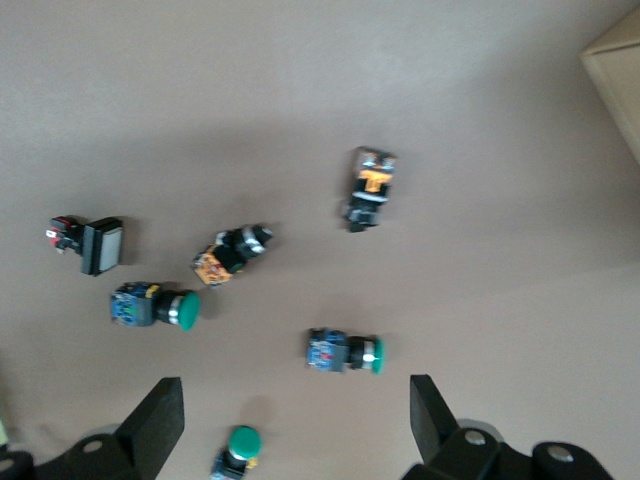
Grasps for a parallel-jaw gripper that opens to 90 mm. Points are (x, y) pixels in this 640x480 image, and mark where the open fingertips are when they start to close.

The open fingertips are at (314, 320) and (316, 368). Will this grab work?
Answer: Yes

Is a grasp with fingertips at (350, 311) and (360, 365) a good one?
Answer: No

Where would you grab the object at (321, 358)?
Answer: [[320, 313], [329, 373]]

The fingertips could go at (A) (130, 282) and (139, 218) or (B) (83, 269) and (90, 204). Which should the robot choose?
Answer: B

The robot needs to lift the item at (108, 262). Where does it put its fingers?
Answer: [[86, 276], [103, 198]]

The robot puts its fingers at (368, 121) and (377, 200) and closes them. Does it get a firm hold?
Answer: No

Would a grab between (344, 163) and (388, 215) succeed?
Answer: Yes

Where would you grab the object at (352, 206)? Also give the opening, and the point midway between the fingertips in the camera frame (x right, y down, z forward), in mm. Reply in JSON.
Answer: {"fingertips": [[339, 185], [392, 195]], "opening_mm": 51, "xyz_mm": [41, -47, 360]}

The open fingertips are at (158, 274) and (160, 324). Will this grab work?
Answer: Yes

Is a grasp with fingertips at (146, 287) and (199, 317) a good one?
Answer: No

